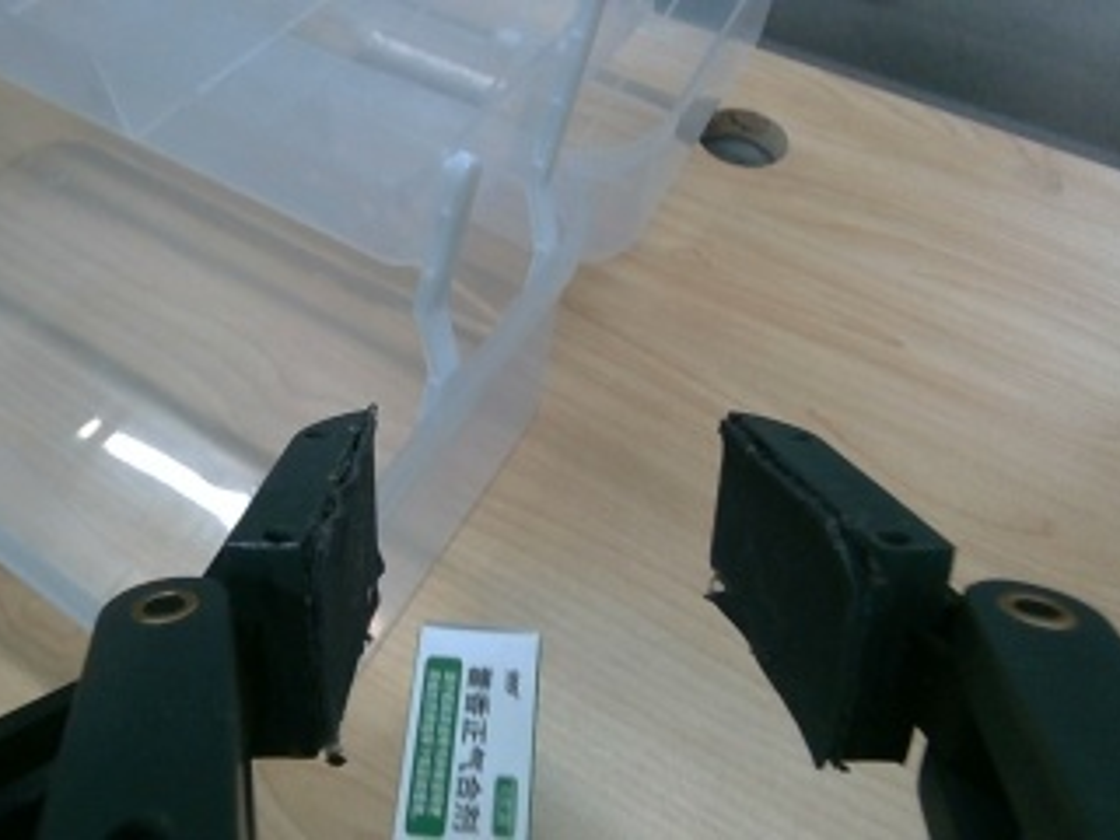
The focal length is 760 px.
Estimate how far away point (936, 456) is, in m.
0.31
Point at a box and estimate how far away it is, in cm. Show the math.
Pixel: (463, 796)
Endpoints: (408, 731), (534, 738)
Size in the image = sqrt((534 - 408)^2 + (738 - 731)^2) = 126 px
Real size: about 2.7 cm
Depth = focal length * real size / size in the image = 760 * 2.7 / 126 = 16.3 cm
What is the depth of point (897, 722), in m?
0.07
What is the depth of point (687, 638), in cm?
26.8
